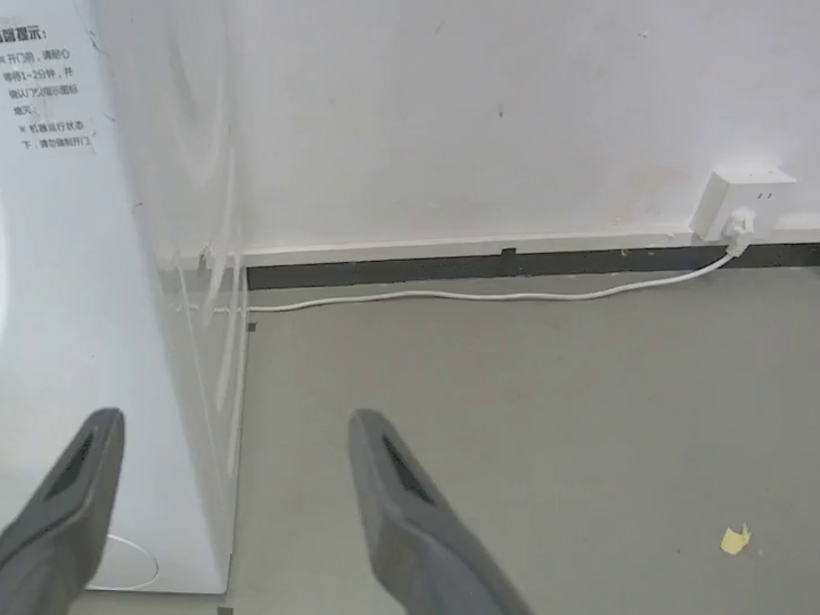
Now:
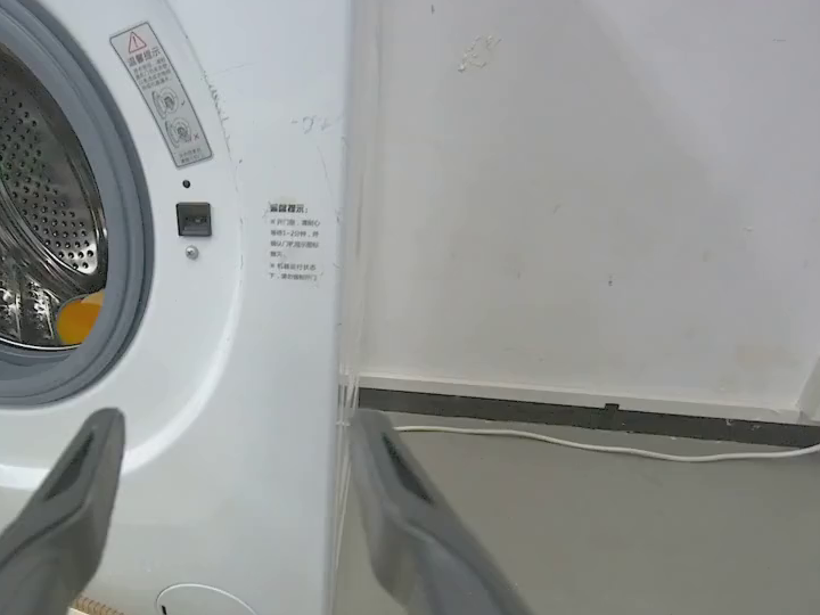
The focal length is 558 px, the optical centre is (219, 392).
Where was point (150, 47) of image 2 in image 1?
out of view
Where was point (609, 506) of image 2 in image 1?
[510, 358]
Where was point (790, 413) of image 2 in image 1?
[684, 236]
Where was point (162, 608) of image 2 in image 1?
hidden
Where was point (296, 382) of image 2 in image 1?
[105, 288]
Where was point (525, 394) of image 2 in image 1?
[421, 251]
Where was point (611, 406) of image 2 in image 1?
[508, 251]
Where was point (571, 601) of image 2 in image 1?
[475, 464]
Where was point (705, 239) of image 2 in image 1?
[598, 50]
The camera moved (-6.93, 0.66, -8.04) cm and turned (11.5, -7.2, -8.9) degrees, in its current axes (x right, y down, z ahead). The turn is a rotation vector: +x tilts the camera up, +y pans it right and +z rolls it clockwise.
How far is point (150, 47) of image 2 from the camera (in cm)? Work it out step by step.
Same point in image 1: out of view, so can't triangulate
Depth by eye ≈ 31.4 cm
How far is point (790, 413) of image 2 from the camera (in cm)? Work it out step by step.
Same point in image 1: (684, 236)
Lens distortion: too large to triangulate
Depth by eye ≈ 77.7 cm
